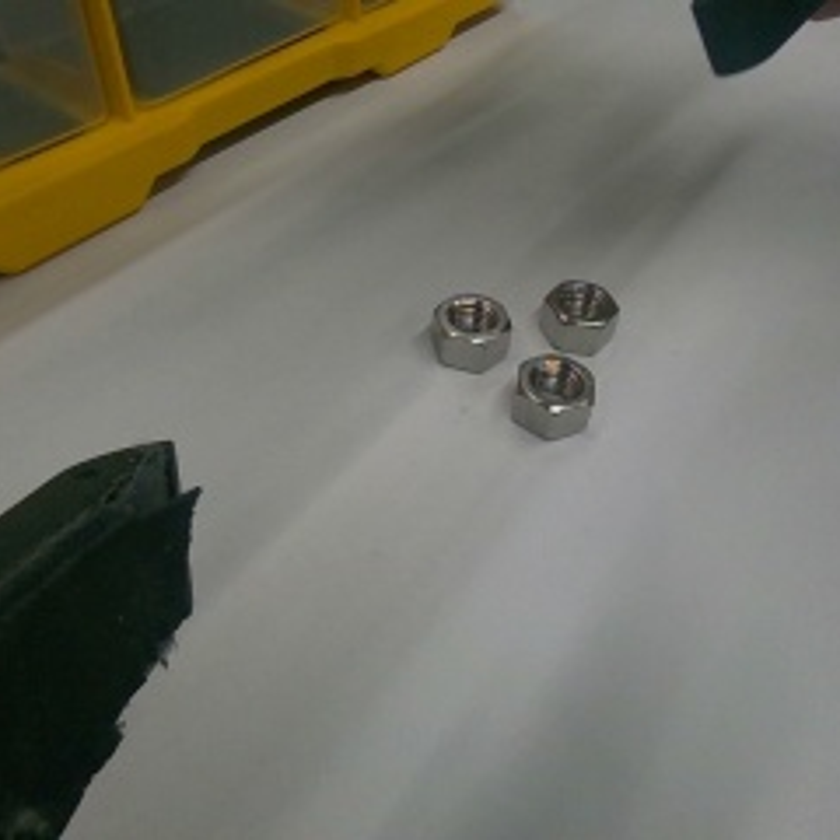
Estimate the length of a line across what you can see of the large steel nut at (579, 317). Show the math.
Real size: about 2.2 cm
Edges: (547, 305), (615, 332)
Apparent size = sqrt((615 - 547)^2 + (332 - 305)^2) = 73 px
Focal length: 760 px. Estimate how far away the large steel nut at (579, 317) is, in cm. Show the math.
Depth = focal length * real size / apparent size = 760 * 2.2 / 73 = 22.9 cm
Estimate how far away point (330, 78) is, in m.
0.31
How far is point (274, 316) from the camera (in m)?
0.23
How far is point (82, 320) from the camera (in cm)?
21.9
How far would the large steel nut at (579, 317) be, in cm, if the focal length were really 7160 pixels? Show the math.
Depth = focal length * real size / apparent size = 7160 * 2.2 / 73 = 215.8 cm
